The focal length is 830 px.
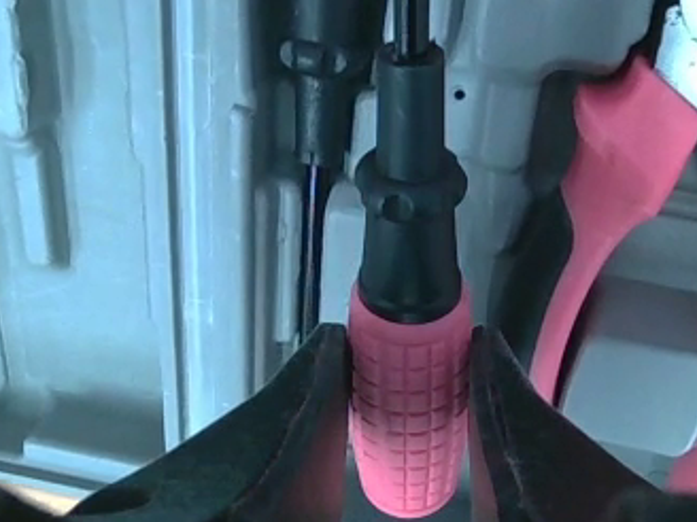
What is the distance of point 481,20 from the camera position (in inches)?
5.19

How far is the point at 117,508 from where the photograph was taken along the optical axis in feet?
0.245

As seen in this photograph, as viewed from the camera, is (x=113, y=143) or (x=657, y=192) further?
(x=113, y=143)

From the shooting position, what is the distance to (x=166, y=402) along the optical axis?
0.184 metres

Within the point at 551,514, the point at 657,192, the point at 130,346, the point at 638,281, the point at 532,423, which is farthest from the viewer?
the point at 130,346

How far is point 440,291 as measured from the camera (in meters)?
0.125

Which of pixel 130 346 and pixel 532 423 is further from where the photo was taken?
pixel 130 346

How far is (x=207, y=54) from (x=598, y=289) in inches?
3.27

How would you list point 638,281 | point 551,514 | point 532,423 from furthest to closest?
point 638,281 > point 532,423 > point 551,514

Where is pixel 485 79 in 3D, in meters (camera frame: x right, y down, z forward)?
(0.023, -0.031, 0.137)

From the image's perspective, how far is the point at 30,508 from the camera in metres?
0.043

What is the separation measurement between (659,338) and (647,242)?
0.018m

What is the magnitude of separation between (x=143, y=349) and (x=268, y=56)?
0.086m

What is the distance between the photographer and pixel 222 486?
8.2 centimetres

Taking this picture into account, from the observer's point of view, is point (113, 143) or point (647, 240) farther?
point (113, 143)

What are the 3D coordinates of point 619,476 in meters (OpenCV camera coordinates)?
(0.027, 0.022, 0.081)

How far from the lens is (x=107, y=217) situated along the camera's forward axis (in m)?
0.187

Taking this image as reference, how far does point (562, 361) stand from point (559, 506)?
0.290 ft

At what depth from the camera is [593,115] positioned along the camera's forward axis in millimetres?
130

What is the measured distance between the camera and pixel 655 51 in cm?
12.5

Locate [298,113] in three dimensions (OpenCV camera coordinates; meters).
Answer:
(-0.009, -0.026, 0.149)

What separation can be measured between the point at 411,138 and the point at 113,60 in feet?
0.273

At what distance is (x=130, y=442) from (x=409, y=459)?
0.277ft
